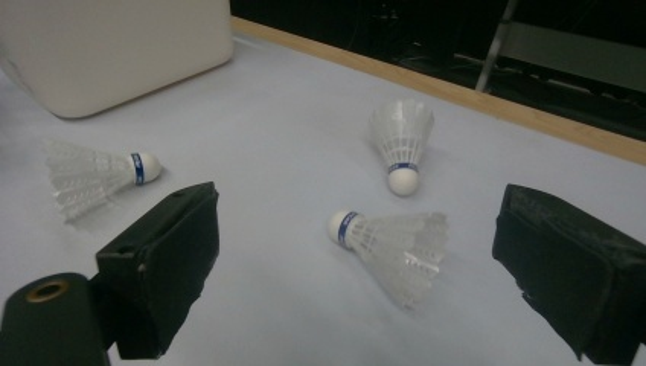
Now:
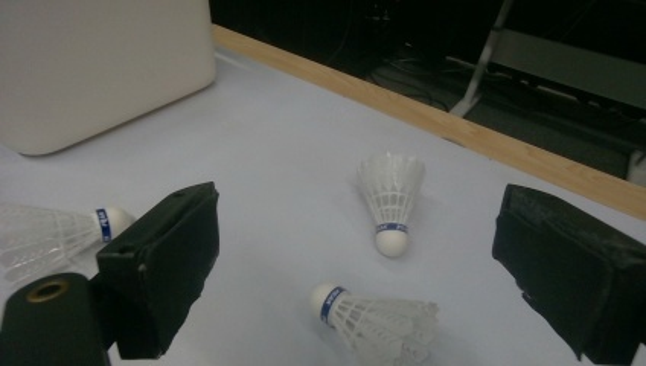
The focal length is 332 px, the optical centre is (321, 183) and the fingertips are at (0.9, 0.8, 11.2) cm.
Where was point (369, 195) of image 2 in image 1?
[381, 142]
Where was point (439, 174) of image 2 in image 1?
[448, 131]
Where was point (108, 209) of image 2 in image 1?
[142, 154]
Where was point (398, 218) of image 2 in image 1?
[409, 158]
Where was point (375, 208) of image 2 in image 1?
[387, 151]
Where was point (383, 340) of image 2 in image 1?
[394, 258]
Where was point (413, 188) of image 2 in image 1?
[422, 132]
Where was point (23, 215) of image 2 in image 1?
[69, 148]
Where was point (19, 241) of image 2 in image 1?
[67, 169]
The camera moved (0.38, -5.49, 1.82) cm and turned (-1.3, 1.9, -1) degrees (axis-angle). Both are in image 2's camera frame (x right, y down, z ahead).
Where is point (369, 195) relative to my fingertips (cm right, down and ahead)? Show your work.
Match in image 1: (381, 142)
Lens distortion: small
With the camera's turn undone = (381, 142) rotated by (1.3, -1.9, 1) degrees = (371, 136)
Shift in y = 136 − 195 = -59 px
Pixels from centre = 136 − 183 = -47 px
Depth = (focal length × move down − pixels from centre × move ahead) ÷ shift = (332 × (-5.49) − (-47) × 1.82) ÷ (-59) = (-1822.68 − (-85.54)) ÷ (-59) = -1737.14 ÷ (-59) = 29.4 cm
Right of the camera = (x − centre x) × depth ÷ focal length = (369 − 321) × 29.4 ÷ 332 = 4.3 cm
Down from the camera = (y − centre y) × depth ÷ focal length = (195 − 183) × 29.4 ÷ 332 = 1.1 cm
From the fingertips = (right, down, depth) − fingertips = (4.3, 1.1, 29.4) − (0.9, 0.8, 11.2) = (3.4, 0.3, 18.2) cm
Between the fingers? no
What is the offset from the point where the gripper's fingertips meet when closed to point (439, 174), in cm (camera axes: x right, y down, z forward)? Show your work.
Match in image 1: (448, 131)
Lens distortion: small
With the camera's turn undone = (448, 131) rotated by (1.3, -1.9, 1) degrees = (437, 126)
Shift in y = 126 − 174 = -48 px
Pixels from centre = 126 − 183 = -57 px
Depth = (focal length × move down − pixels from centre × move ahead) ÷ shift = (332 × (-5.49) − (-57) × 1.82) ÷ (-48) = (-1822.68 − (-103.74)) ÷ (-48) = -1718.94 ÷ (-48) = 35.8 cm
Right of the camera = (x − centre x) × depth ÷ focal length = (439 − 321) × 35.8 ÷ 332 = 12.7 cm
Down from the camera = (y − centre y) × depth ÷ focal length = (174 − 183) × 35.8 ÷ 332 = -1.0 cm
From the fingertips = (right, down, depth) − fingertips = (12.7, -1.0, 35.8) − (0.9, 0.8, 11.2) = (11.8, -1.8, 24.6) cm
Between the fingers? no
